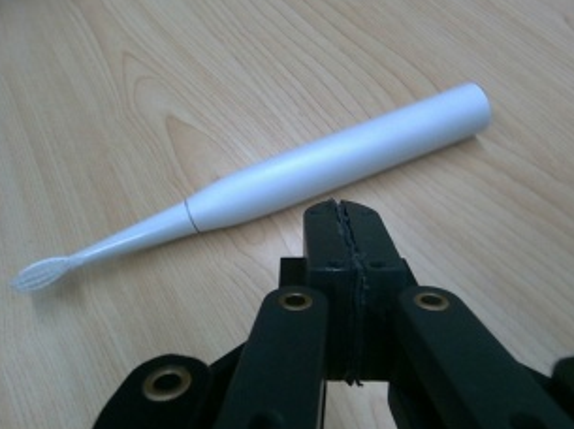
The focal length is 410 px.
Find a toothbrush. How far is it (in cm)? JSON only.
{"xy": [300, 175], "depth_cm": 18.7}
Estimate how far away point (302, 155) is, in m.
0.189
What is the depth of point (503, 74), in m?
0.229
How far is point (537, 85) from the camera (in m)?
0.222
